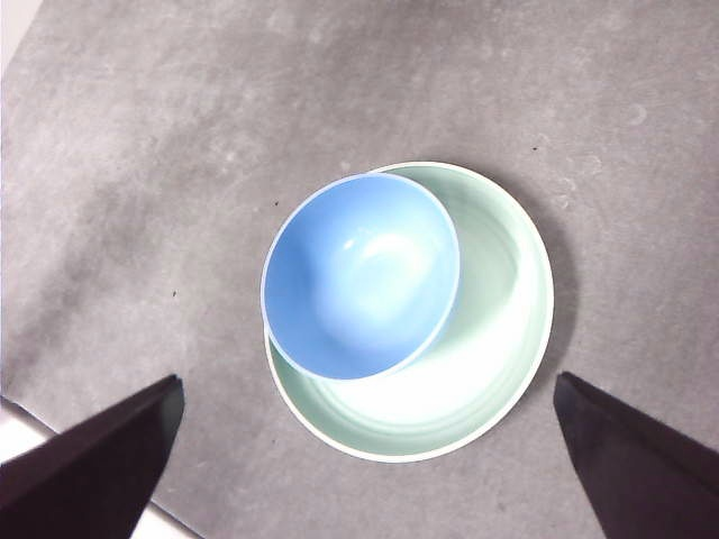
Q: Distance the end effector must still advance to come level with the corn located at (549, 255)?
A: Not in frame
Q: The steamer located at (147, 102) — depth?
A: No steamer in view
Q: Looking at the image, does the plate located at (494, 371) sit to the right of the end effector? Return a boolean.
A: True
Q: Give a pixel on a bowl, and its distance along the optical axis in inches.
A: (361, 275), 14.7 inches
